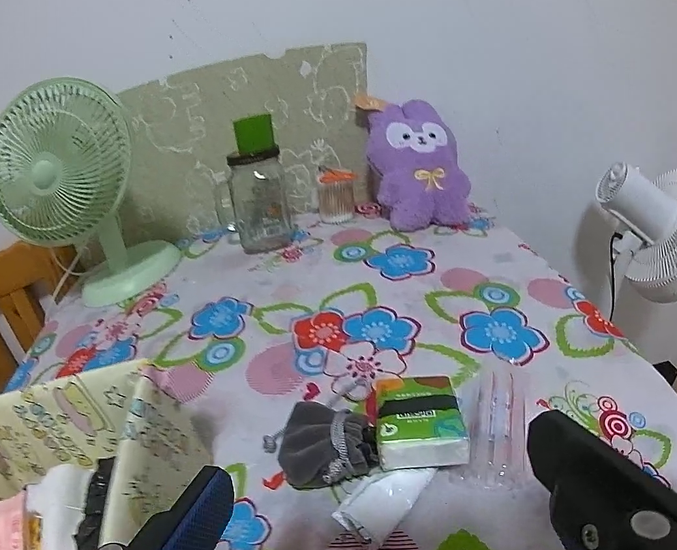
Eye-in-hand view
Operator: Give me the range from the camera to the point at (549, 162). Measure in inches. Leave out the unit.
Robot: 27
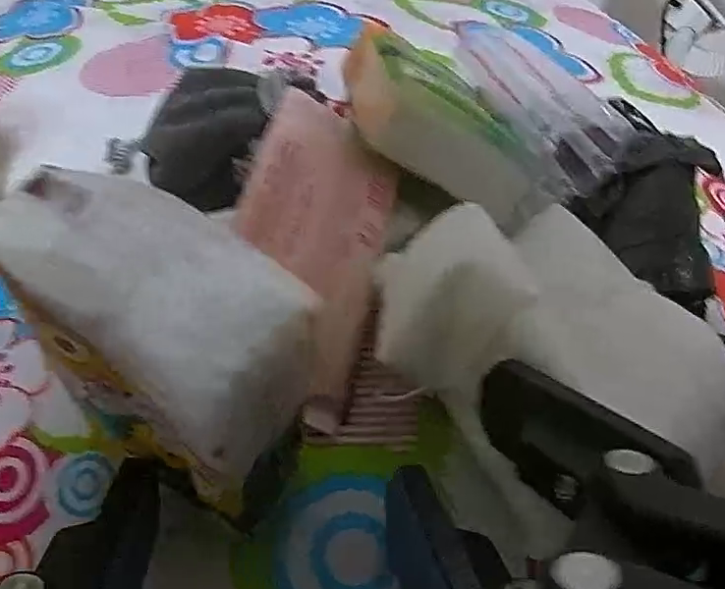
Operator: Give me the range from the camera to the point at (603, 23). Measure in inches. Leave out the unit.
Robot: 15
